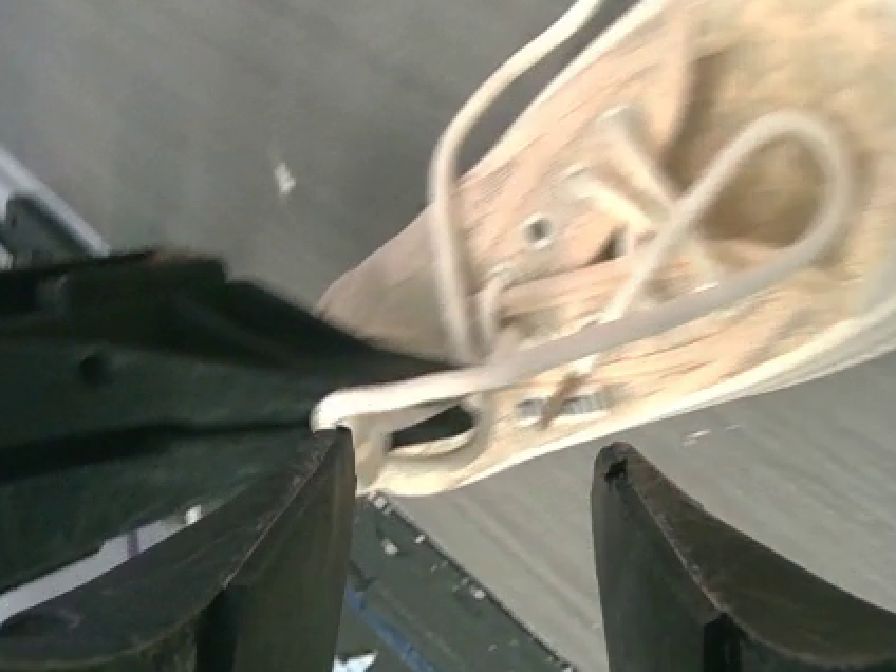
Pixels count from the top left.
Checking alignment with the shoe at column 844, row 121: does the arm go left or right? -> My answer: right.
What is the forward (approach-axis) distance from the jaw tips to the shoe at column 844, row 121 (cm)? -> Estimated 6.1 cm.
